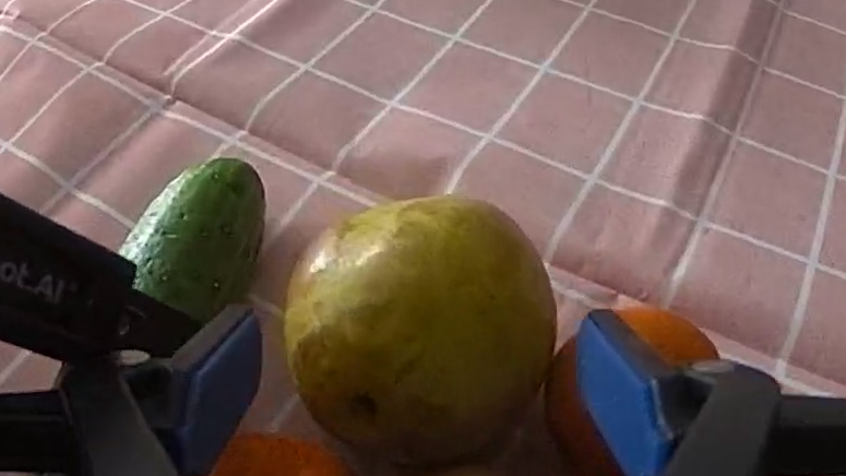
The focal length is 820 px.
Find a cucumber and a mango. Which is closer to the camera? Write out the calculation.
Cucumber: pixel (201, 241), depth ≈ 21.1 cm
Mango: pixel (425, 323), depth ≈ 16.5 cm
Compare the depths: 16.5 < 21.1
Closer: mango
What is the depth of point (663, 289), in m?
0.230
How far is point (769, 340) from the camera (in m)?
0.215
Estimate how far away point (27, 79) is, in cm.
30.7
